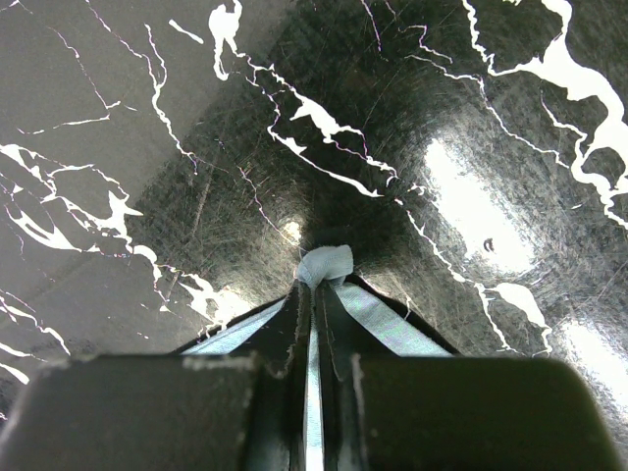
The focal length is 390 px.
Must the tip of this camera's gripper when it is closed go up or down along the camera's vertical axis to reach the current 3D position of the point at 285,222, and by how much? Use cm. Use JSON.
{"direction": "up", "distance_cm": 2.6}

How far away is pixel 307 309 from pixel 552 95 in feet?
0.312

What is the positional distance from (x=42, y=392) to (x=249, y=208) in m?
0.112

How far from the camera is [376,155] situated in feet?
0.415

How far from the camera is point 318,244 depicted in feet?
0.475

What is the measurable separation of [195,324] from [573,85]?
165 mm

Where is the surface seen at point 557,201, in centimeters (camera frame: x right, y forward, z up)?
(7.9, 12.5, 1.2)

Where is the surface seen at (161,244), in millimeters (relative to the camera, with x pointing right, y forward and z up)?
(-63, 155, -2)

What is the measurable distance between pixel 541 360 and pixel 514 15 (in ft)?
0.346

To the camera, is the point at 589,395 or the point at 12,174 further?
the point at 12,174

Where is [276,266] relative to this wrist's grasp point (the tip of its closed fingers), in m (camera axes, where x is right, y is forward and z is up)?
(-0.015, 0.003, 0.009)

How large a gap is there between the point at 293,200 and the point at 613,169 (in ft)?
0.337

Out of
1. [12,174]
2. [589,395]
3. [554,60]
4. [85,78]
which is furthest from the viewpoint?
[12,174]

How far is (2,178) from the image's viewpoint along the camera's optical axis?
0.151 metres

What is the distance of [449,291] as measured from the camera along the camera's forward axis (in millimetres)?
146

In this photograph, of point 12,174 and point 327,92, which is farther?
point 12,174

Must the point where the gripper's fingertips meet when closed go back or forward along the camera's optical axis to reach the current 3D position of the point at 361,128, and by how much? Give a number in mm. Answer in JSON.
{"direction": "back", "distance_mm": 26}

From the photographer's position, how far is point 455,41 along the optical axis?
0.108 metres

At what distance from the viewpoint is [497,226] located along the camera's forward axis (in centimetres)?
13.2

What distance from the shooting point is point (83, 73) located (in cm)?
12.7

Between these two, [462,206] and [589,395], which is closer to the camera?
[589,395]

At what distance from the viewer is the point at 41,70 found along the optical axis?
12.9 cm

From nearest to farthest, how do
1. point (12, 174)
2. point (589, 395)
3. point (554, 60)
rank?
1. point (589, 395)
2. point (554, 60)
3. point (12, 174)

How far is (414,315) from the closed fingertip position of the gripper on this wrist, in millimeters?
42

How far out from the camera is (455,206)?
5.14 inches

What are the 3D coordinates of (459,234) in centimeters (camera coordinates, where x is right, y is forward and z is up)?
(5.0, 13.5, 0.2)
